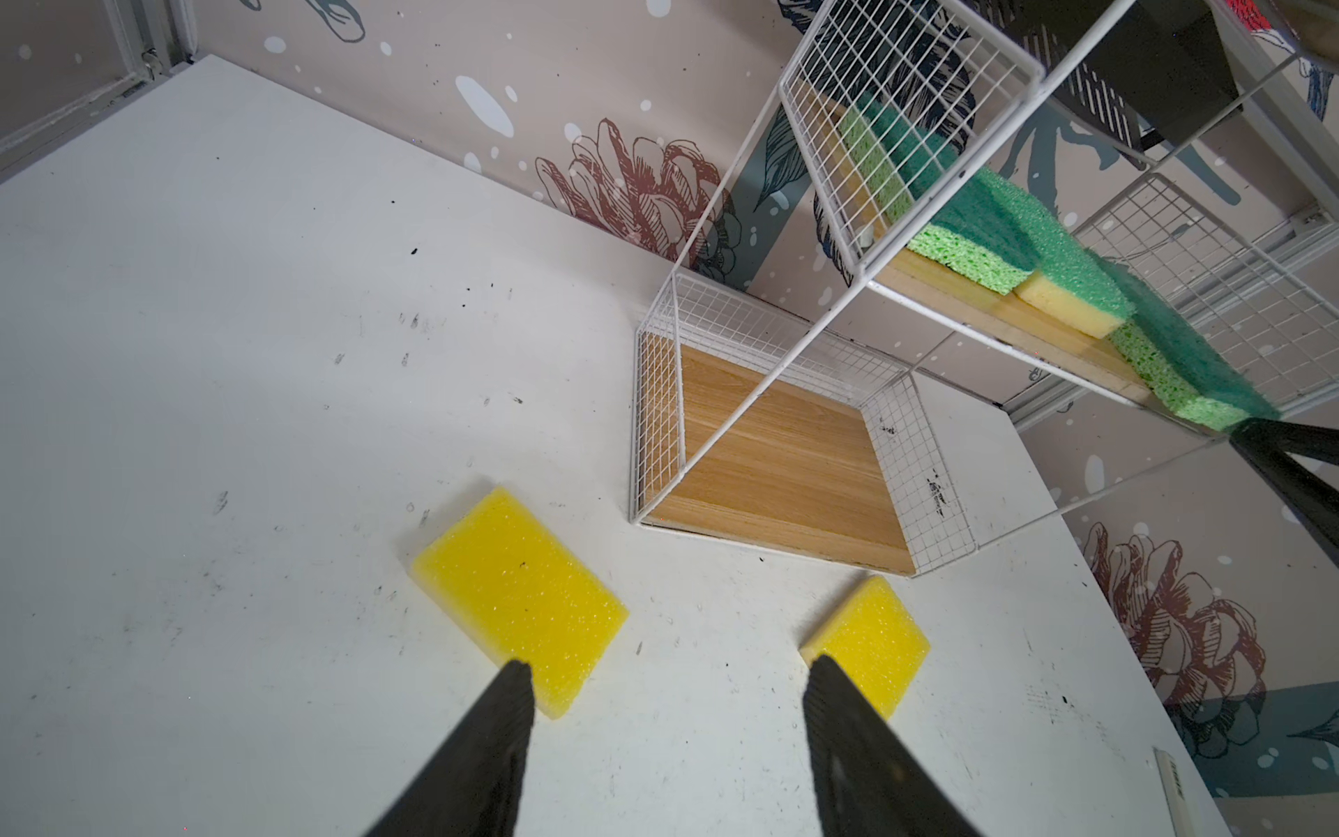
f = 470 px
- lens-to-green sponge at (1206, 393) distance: 24.4 cm
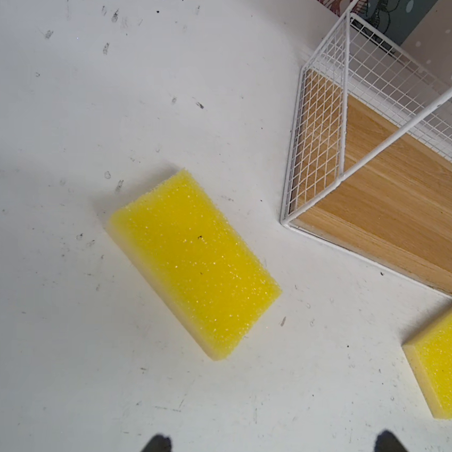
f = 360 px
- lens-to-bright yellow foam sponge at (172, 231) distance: 24.7 cm
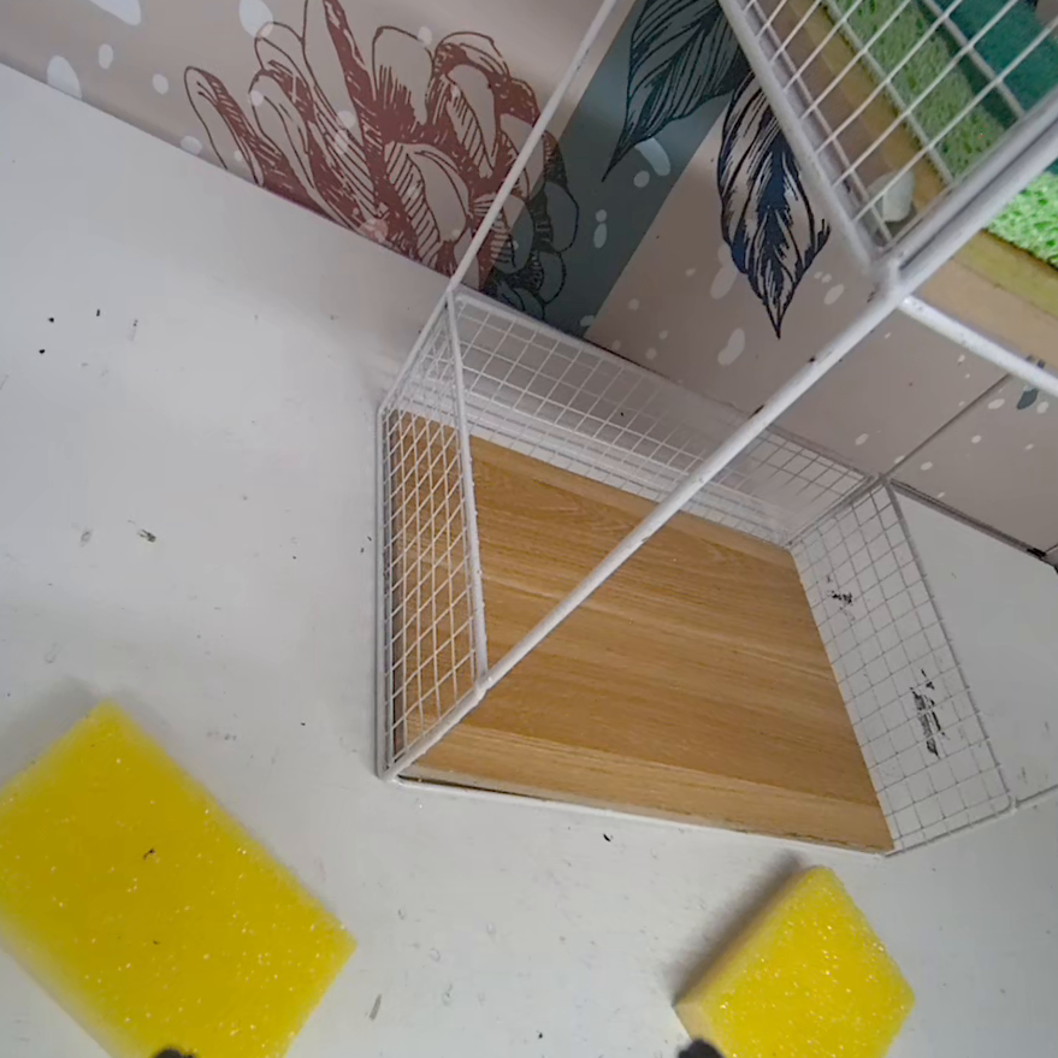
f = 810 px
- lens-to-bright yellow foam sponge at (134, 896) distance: 24.7 cm
